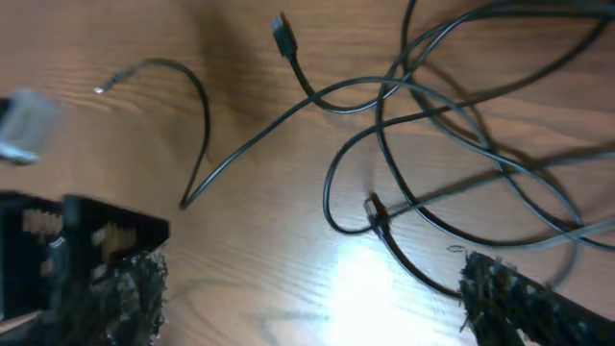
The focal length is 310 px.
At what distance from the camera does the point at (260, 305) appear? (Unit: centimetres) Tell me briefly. Approximately 33.9 centimetres.
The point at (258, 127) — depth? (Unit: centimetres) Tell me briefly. 32.4 centimetres from the camera.
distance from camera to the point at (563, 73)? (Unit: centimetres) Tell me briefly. Depth: 21.9 centimetres.
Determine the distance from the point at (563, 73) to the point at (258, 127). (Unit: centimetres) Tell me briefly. About 25.6 centimetres apart.
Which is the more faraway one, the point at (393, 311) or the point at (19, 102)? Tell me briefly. Farther: the point at (393, 311)
